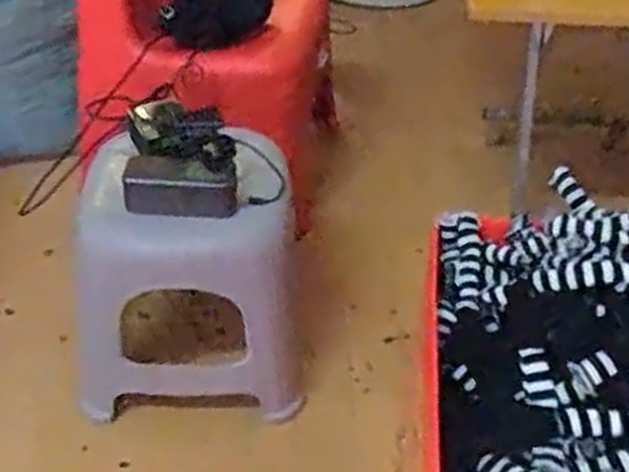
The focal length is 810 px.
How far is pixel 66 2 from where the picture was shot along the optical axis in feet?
5.092

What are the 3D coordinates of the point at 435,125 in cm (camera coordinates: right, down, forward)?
(24.3, -22.3, 164.6)

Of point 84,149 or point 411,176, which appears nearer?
point 84,149

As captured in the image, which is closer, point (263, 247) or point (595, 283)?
point (595, 283)

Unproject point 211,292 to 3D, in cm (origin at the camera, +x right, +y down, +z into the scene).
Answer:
(-13.0, 7.0, 101.7)

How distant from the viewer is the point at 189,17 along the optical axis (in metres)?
1.357

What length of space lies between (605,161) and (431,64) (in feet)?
1.278

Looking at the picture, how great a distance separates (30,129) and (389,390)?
96.5cm

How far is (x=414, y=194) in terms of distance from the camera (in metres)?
1.675

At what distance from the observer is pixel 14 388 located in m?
1.235

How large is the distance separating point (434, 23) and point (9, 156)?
0.938 m

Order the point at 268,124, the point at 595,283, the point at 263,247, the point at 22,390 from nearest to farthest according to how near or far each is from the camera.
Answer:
the point at 595,283 < the point at 263,247 < the point at 22,390 < the point at 268,124

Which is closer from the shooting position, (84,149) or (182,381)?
(182,381)

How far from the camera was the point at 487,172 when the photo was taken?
5.495 ft

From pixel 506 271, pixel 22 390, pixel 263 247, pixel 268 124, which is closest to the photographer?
pixel 506 271

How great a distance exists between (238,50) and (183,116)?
0.367 meters

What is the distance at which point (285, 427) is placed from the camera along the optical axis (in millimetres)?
1157

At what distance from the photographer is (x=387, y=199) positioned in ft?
5.508

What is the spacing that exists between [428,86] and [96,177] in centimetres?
77.4

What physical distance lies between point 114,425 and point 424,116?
34.57 inches

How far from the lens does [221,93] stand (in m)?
1.451

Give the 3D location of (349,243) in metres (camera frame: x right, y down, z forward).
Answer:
(0.072, 0.016, 1.678)

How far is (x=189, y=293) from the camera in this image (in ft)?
3.344
